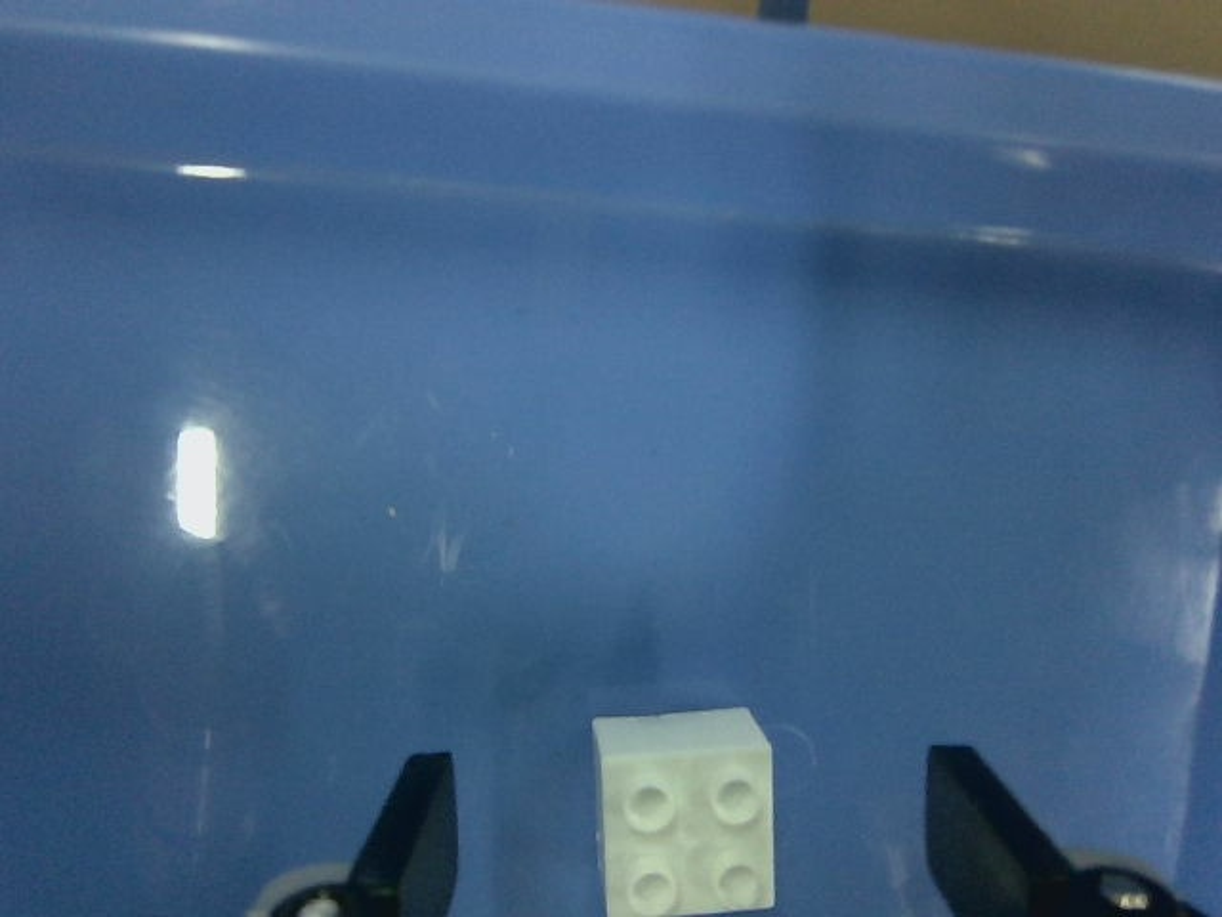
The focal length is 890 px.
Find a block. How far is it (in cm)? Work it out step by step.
Pixel: (684, 778)
Endpoints: (600, 817), (771, 809)
Span in pixels = √((771 - 600)² + (817 - 809)²) = 171 px
Real span ≈ 3.2 cm
Distance from the camera = focal length · real span / span in pixels = 890 · 3.2 / 171 = 16.7 cm
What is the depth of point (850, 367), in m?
0.180
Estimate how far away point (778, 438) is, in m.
0.179
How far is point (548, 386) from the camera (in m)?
0.173
